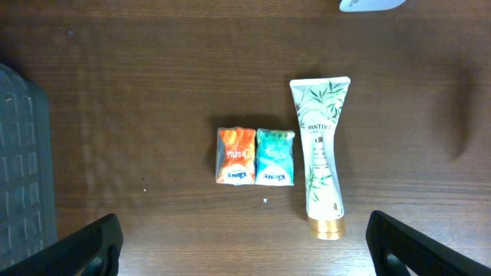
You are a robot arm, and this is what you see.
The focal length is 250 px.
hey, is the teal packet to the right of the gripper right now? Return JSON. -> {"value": true}
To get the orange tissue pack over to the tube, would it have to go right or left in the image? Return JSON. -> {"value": "right"}
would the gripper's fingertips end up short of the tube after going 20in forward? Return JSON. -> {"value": false}
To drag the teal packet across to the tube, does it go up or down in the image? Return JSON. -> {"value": "up"}
